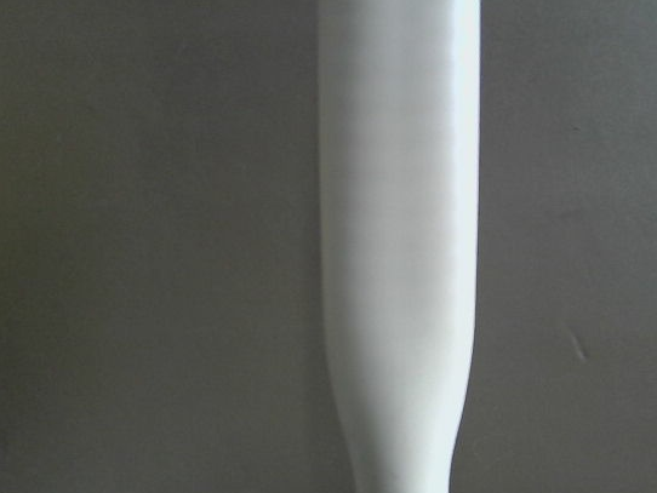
Depth estimate for the surface at (338, 196), please. I need it in centimeters. Just the number.

10.8

Tell me the distance from the viewpoint to the surface at (412, 418). I need it in centimeters. Just the number.

10.3

Work out how far the surface at (36, 400) is from the camera's viewpoint. I need it in centimeters. Just the number.

31.1

Can you estimate how far the surface at (115, 101) is from the surface at (412, 418), in centimeters? Just the number.

23.8

what is distance between the surface at (84, 222) and the surface at (508, 212)
I need it in centimeters. Just the number.

21.4

From the camera, how far is the surface at (508, 212), in centimeters? Just the number.

27.0

